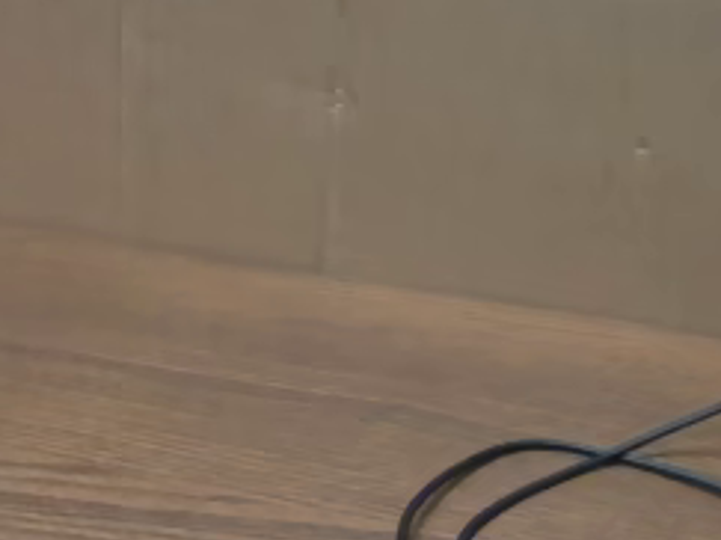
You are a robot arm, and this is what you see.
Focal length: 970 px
**Question:** What's the camera's distance to pixel (x=262, y=72)? Tell me briefly.
**Answer:** Approximately 61 cm.

**Question:** I'd like to know which is nearer the camera: pixel (x=31, y=502) or pixel (x=280, y=43). Tell me briefly.
**Answer:** The nearer one is pixel (x=31, y=502).

**Question:** What's the distance to pixel (x=292, y=114) from the camera position? Tell me briefly.
**Answer:** The depth is 62 cm.

**Question:** does pixel (x=461, y=505) sit closer to the lens than pixel (x=369, y=170) does
**Answer:** Yep.

**Question:** Pixel (x=135, y=315) is how far from the camera? Tell me briefly.
**Answer:** The depth is 57 cm.

**Question:** what is distance between pixel (x=369, y=170) and pixel (x=31, y=502)
Tell me briefly.
**Answer:** Approximately 30 cm.

